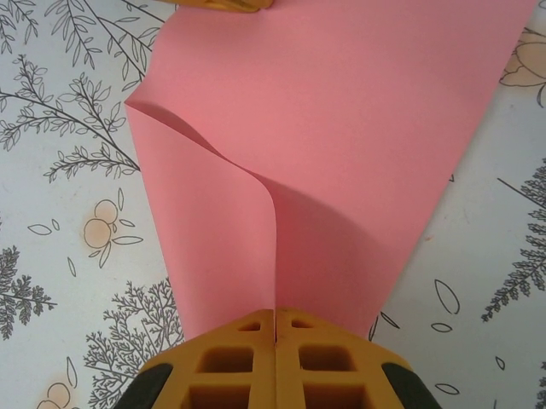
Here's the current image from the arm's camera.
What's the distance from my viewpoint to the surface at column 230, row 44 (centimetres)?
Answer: roughly 10.3 cm
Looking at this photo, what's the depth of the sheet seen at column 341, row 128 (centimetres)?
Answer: roughly 9.5 cm
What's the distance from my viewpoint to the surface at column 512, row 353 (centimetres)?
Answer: roughly 8.5 cm
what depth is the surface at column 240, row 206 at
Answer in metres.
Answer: roughly 0.098 m
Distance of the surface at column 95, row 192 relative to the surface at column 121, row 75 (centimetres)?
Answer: roughly 4.1 cm
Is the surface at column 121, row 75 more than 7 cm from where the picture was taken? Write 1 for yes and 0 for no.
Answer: 1
